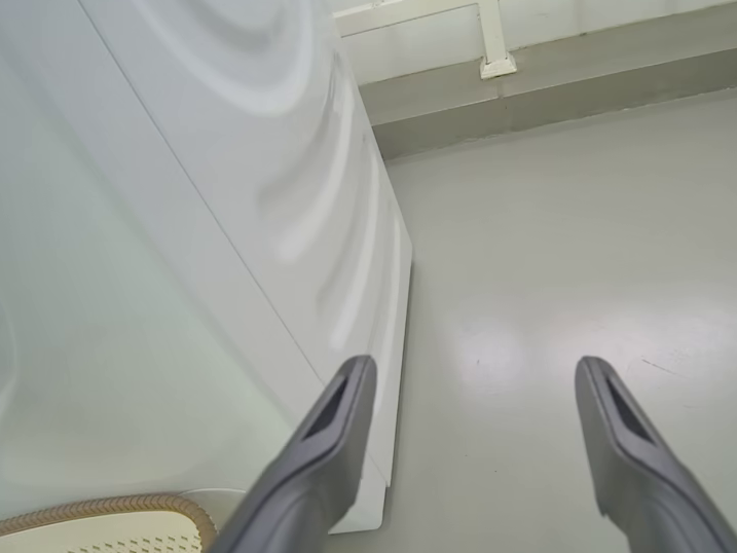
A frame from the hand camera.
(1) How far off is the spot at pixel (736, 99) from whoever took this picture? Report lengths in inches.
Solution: Roughly 33.5 inches from the viewpoint.
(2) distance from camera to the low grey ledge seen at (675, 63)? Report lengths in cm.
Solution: I'd say 88.0 centimetres.
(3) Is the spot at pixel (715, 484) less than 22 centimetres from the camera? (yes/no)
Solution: no
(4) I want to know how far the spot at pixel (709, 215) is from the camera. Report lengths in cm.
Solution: The camera is 65.1 centimetres from the spot at pixel (709, 215).
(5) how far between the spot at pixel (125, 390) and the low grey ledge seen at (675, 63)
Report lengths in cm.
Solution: It's about 100.6 centimetres.
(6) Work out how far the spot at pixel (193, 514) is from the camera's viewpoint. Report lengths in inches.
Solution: Somewhere near 15.3 inches.
